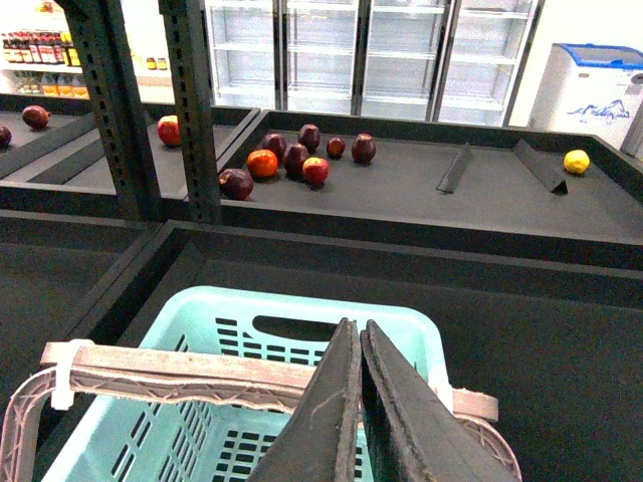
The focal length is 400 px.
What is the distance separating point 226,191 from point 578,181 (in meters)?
1.068

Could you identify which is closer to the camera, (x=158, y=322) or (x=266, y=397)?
(x=266, y=397)

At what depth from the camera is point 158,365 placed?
0.226 meters

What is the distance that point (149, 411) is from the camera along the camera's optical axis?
0.363m

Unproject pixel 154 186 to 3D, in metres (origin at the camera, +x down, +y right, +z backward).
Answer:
(-0.127, -0.352, -0.844)

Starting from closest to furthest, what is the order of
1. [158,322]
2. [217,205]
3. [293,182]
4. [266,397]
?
[266,397] < [158,322] < [217,205] < [293,182]

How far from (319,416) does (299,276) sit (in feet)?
2.349

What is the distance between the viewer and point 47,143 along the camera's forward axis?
4.349ft

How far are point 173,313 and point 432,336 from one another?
0.265 m

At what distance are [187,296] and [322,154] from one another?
1009 mm

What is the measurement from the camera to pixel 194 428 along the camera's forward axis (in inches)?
17.77

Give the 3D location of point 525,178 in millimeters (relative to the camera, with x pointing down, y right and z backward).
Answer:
(-212, 638, -1242)

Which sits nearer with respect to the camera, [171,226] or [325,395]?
[325,395]

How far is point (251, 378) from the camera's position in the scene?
0.217 metres

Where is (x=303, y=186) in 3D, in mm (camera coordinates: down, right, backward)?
(-170, -49, -1140)

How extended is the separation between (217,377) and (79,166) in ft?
4.102

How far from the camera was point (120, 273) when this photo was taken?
2.237ft

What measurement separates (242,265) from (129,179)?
0.907 ft

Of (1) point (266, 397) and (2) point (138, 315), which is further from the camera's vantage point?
(2) point (138, 315)

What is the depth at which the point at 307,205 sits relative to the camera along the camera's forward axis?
1046mm

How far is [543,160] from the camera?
1.251 metres

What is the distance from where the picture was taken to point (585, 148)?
139.4cm

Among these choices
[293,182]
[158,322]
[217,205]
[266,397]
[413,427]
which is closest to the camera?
[413,427]
